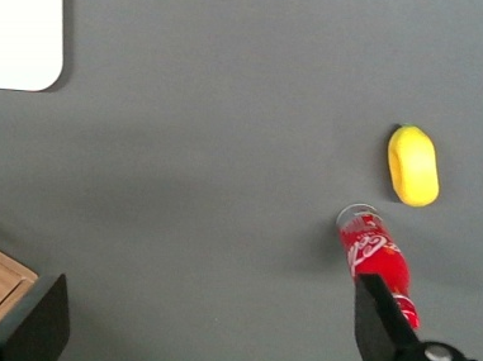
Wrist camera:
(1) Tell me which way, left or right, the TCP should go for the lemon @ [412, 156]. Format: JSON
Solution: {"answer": "right"}
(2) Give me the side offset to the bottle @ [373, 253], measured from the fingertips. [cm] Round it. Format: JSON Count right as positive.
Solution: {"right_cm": 13}
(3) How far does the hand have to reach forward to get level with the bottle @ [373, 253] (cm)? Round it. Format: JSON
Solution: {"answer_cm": 28}
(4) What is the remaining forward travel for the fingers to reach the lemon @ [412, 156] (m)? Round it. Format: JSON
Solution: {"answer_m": 0.33}
